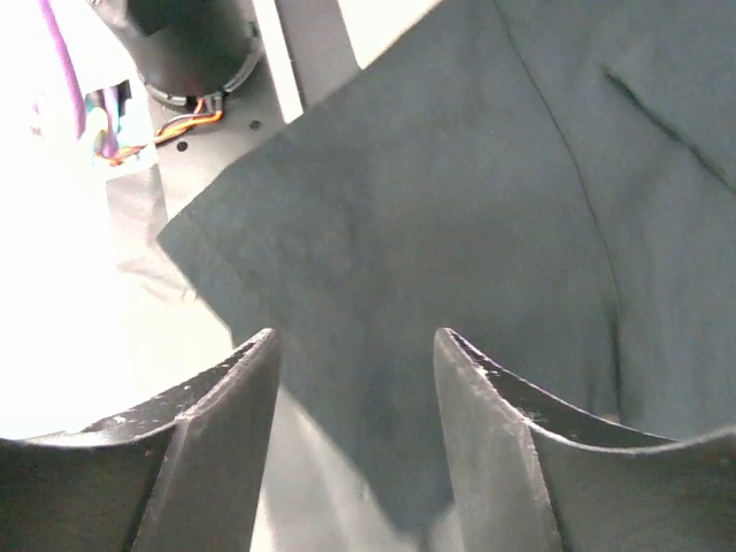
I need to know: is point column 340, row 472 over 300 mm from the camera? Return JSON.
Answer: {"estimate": false}
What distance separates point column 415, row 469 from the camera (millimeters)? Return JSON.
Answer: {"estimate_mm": 206}
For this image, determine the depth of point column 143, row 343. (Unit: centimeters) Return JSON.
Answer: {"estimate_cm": 22.1}
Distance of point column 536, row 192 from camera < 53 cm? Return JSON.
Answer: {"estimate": true}
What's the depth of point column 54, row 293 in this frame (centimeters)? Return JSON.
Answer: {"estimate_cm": 23.6}
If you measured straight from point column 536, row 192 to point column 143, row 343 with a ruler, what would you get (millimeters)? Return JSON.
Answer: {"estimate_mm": 210}
